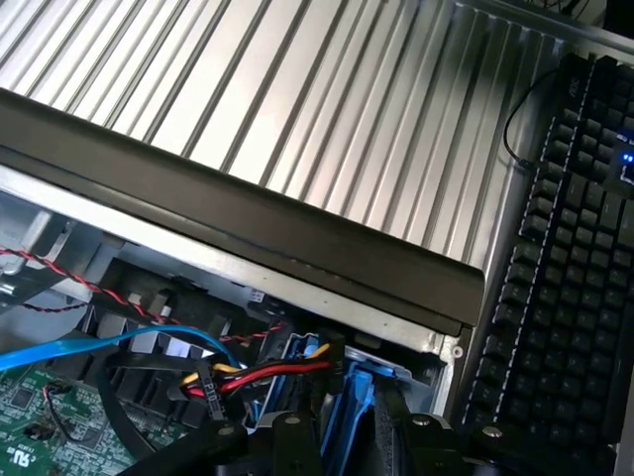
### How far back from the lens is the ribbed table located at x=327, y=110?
approx. 15.5 inches

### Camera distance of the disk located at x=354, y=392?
approx. 7.7 inches

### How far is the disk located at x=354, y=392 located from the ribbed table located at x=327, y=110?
approx. 11.3 inches

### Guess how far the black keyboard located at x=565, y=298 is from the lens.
approx. 12.8 inches

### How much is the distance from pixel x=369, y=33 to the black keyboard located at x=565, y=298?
approx. 13.0 inches

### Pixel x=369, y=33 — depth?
approx. 16.7 inches

